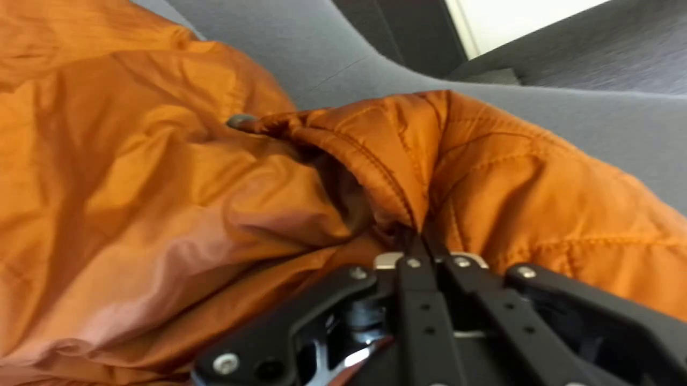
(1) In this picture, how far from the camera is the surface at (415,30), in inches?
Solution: I'd estimate 47.0 inches.
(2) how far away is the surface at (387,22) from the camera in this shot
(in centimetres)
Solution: Close to 112.5 centimetres.
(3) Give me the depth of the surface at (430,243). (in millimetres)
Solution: Roughly 147 millimetres from the viewpoint.
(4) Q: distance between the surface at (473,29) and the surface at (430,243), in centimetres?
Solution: 131.6 centimetres
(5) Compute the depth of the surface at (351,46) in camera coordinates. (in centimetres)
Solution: Close to 40.1 centimetres.
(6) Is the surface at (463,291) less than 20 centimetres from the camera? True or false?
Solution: True
